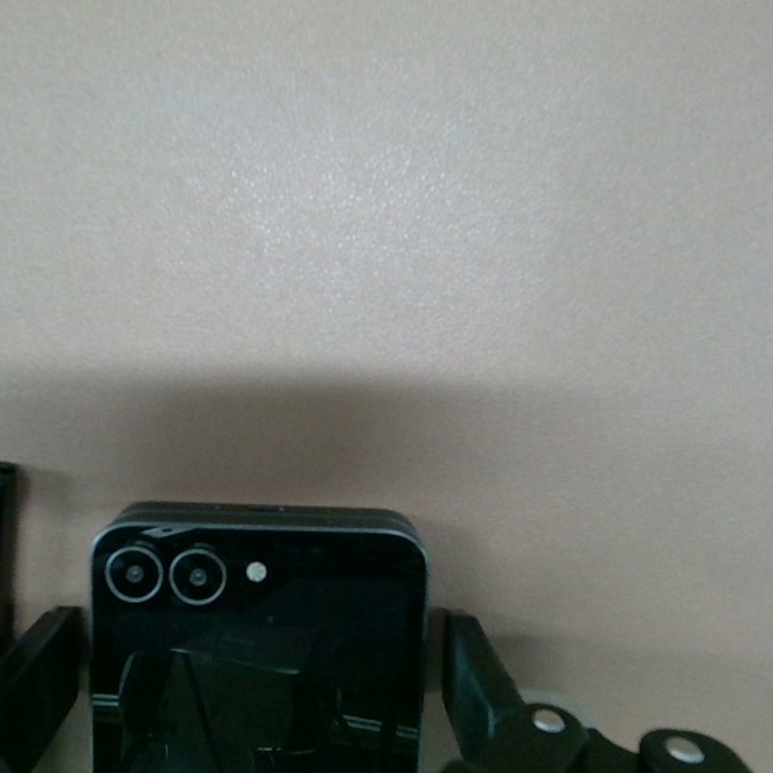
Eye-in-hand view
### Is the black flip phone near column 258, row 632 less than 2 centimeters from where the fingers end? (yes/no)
no

